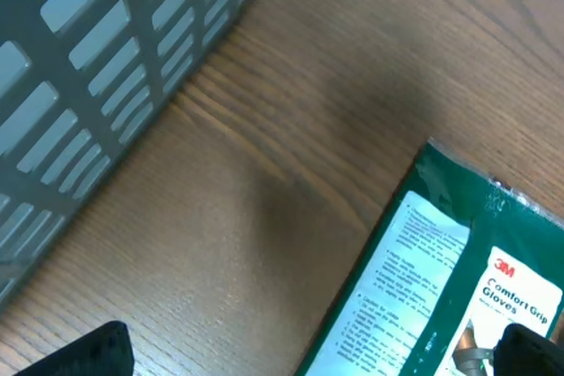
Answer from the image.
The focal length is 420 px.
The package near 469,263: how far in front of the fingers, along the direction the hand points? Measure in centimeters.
~16.2 centimeters
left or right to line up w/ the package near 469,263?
right
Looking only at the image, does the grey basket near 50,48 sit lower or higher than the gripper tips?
higher
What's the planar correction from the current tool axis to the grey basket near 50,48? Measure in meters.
0.073 meters to the left, 0.058 meters up
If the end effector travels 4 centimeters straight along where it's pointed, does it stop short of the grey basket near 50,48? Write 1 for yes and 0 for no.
1
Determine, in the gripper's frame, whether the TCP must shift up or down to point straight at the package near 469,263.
down
